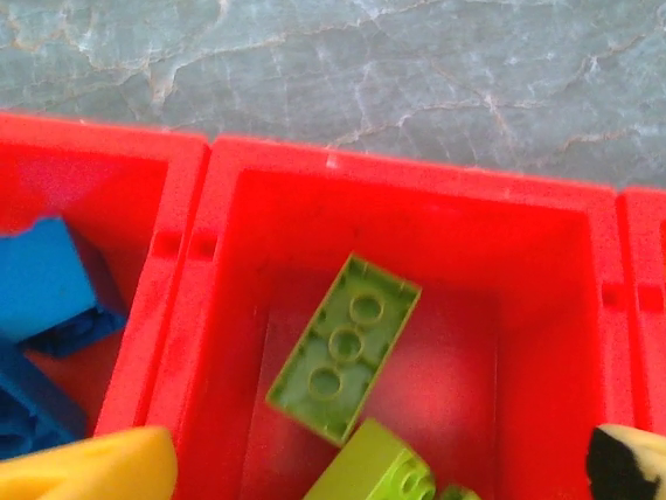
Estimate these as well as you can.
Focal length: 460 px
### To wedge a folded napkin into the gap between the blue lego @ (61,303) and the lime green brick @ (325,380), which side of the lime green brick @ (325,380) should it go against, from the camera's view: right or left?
Left

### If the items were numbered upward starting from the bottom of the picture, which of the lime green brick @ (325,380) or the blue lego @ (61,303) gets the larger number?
The blue lego

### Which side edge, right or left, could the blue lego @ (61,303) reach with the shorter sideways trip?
Left

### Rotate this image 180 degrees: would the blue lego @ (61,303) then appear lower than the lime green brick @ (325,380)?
Yes

